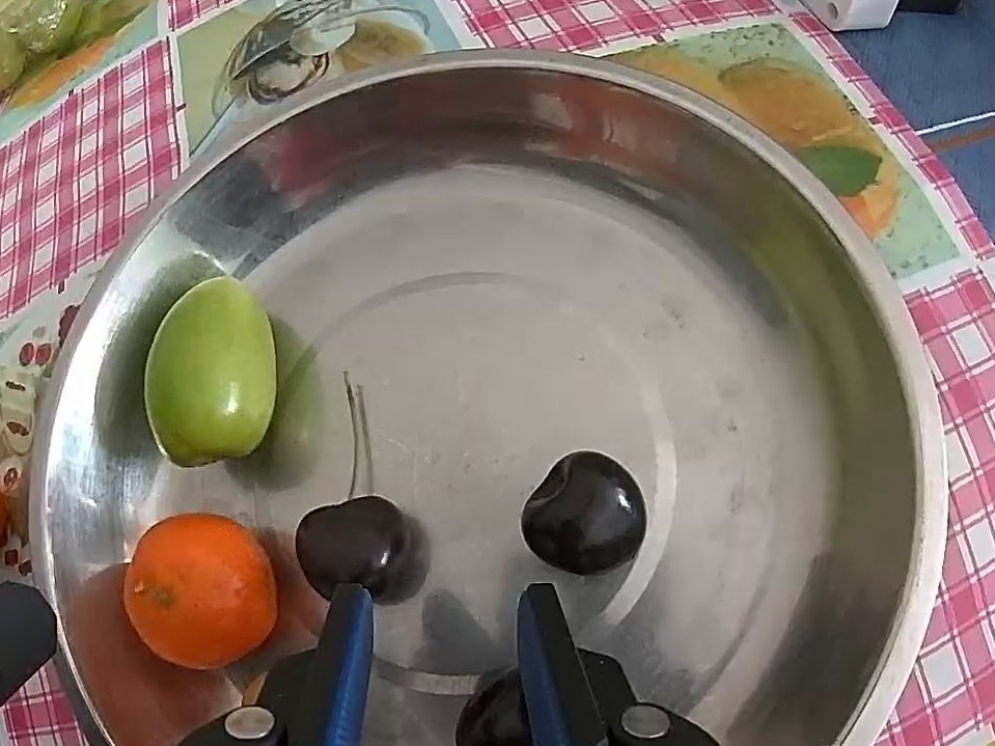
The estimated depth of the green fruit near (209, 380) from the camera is 153 mm.
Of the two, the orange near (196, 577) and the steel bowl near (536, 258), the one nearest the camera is the orange.
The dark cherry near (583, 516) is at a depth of 134 mm.
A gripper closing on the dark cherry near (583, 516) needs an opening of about 27 mm.
